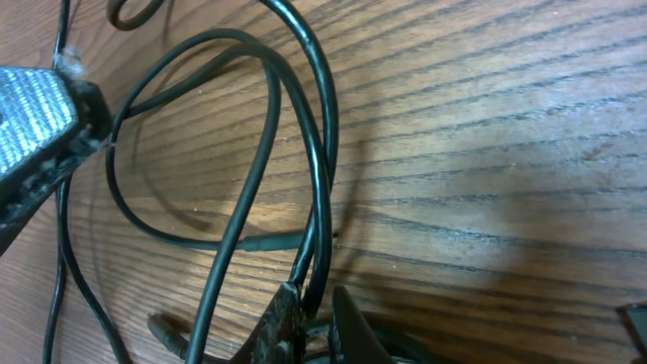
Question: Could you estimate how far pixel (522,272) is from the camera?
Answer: Approximately 91 mm

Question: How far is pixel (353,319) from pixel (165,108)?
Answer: Approximately 156 mm

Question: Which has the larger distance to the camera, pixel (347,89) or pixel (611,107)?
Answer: Pixel (347,89)

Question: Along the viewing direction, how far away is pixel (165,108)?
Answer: Approximately 177 mm

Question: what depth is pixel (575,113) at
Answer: Approximately 87 mm

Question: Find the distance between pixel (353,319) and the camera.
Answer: Approximately 70 mm

